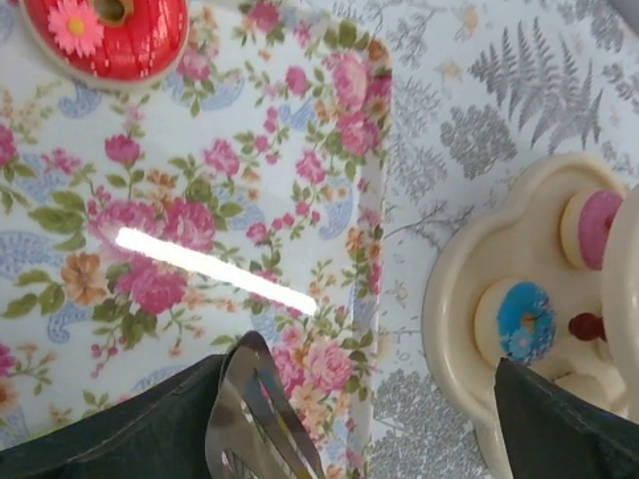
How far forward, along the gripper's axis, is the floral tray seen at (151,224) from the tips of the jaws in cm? About 11.9 centimetres
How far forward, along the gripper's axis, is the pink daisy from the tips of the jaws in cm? About 14.3 centimetres
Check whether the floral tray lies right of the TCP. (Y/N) N
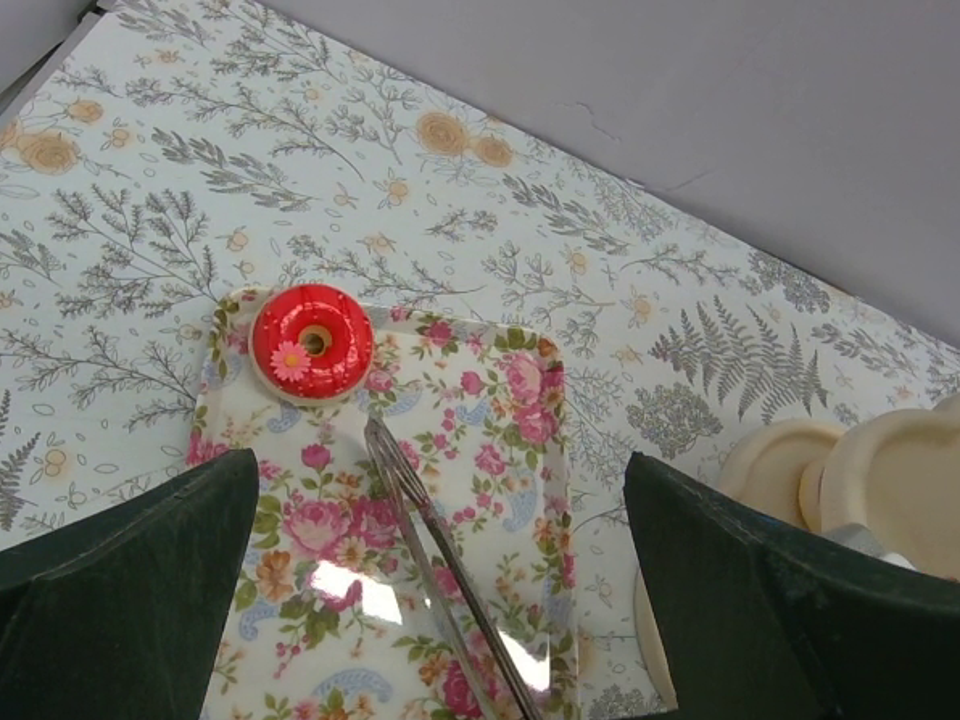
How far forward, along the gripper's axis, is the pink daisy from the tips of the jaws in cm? About 14.6 centimetres
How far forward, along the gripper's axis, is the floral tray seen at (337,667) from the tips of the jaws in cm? About 1.4 centimetres
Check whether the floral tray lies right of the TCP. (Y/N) N
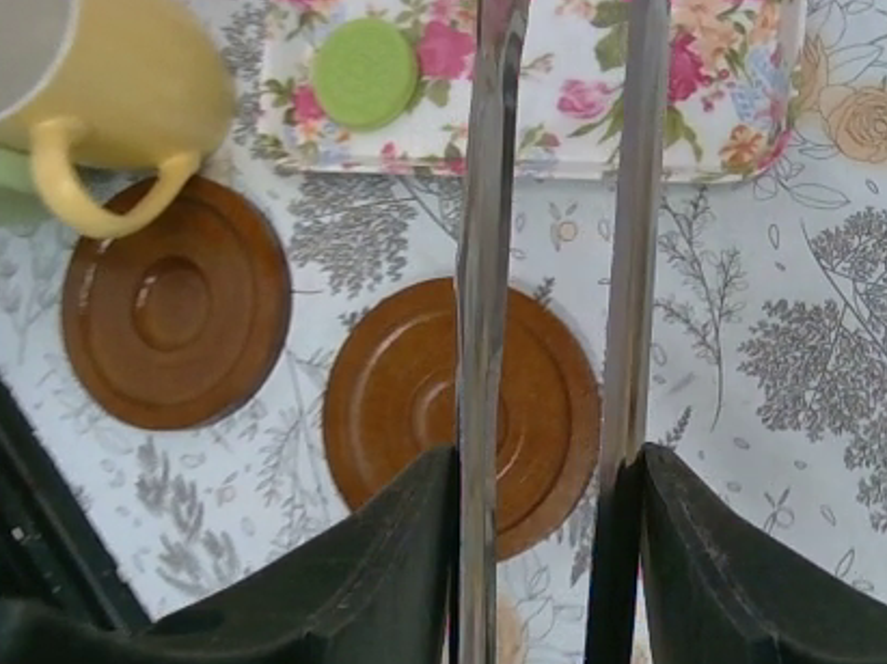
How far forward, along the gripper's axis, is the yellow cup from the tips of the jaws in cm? About 19.1 centimetres
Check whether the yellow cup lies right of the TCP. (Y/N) N
